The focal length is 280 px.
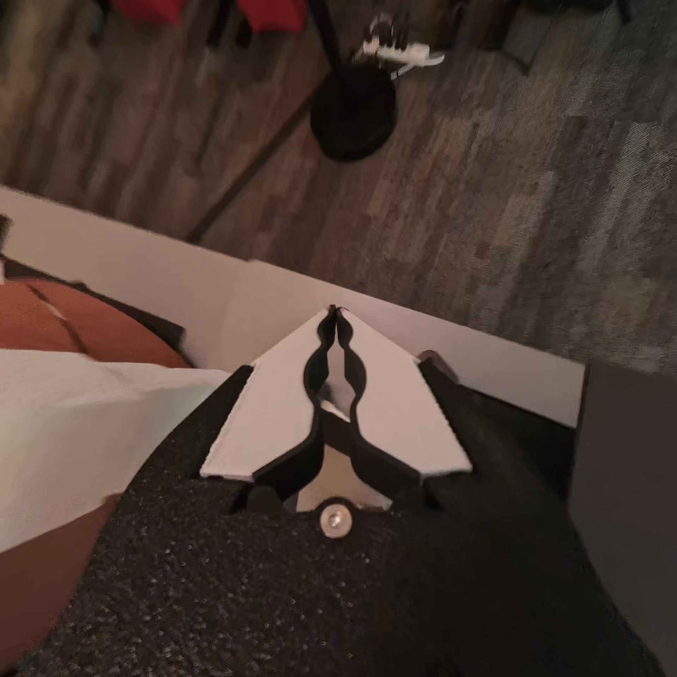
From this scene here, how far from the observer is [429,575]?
45 mm

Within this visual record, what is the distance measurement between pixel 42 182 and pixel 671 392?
2993 millimetres

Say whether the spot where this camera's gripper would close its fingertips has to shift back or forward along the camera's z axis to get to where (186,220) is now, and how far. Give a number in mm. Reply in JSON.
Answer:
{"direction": "forward", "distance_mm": 1344}

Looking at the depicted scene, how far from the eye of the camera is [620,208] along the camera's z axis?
93.4 centimetres

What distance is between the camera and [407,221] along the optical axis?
1.143 m

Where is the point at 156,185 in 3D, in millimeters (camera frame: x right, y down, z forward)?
(-1018, -852, 1584)

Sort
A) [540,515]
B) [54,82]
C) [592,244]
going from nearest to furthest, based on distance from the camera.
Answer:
[540,515] → [592,244] → [54,82]

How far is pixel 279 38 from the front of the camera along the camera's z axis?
141.0cm

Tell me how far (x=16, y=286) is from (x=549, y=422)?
69.8 centimetres

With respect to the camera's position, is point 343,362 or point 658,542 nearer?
point 658,542

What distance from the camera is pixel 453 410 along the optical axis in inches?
3.12

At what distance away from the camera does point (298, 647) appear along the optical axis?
1.51 inches

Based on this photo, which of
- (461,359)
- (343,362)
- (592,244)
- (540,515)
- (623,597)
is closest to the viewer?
(540,515)

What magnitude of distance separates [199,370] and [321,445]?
0.448 feet

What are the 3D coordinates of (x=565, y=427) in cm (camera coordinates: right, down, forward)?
(23.1, 9.1, 28.9)

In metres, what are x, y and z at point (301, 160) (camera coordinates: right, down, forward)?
(-0.171, -0.826, 1.316)

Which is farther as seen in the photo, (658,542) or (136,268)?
(136,268)

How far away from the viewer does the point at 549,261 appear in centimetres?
98.3

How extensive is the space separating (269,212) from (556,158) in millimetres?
1152

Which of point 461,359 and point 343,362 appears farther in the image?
point 343,362

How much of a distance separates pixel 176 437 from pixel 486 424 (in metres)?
0.080

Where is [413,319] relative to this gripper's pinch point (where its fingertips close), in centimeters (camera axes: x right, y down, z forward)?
(9.1, -0.9, 18.9)

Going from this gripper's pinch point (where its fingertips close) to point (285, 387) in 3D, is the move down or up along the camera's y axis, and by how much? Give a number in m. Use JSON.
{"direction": "down", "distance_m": 0.029}

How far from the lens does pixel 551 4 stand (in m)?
1.021

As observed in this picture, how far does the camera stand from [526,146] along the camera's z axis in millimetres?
1034

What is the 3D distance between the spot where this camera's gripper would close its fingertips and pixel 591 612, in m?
0.129

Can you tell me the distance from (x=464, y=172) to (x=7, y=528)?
1.356 meters
